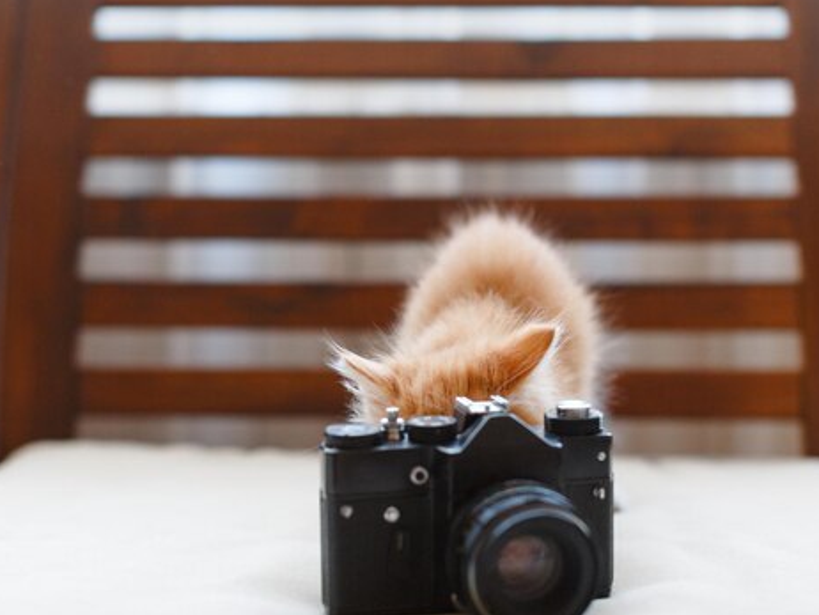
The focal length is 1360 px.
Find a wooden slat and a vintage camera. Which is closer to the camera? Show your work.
Wooden slat: pixel (332, 396), depth ~ 99.3 cm
Vintage camera: pixel (470, 514), depth ~ 62.5 cm
Compare the depths: 62.5 < 99.3
Closer: vintage camera
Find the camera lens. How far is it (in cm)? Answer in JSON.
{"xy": [523, 559], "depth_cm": 62.2}
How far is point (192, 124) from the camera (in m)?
0.993
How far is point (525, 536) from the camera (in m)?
0.608
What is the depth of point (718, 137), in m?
0.979
